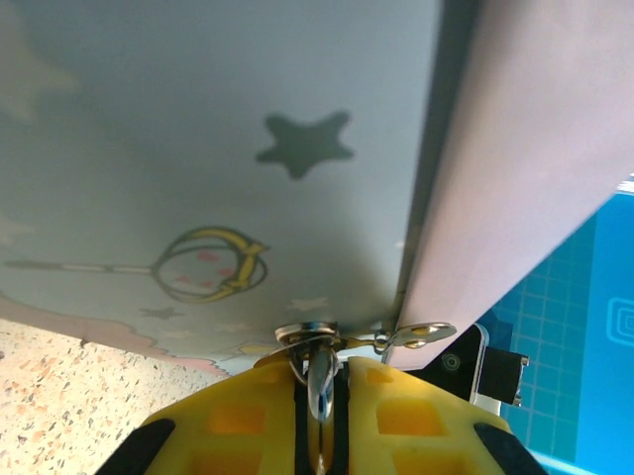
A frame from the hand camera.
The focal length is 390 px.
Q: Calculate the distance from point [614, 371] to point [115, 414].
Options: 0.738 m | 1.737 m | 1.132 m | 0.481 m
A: 0.738 m
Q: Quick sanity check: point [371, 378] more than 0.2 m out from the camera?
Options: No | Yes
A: No
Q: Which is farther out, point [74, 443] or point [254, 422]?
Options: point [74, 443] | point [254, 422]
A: point [74, 443]
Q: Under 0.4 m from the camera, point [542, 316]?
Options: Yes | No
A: No
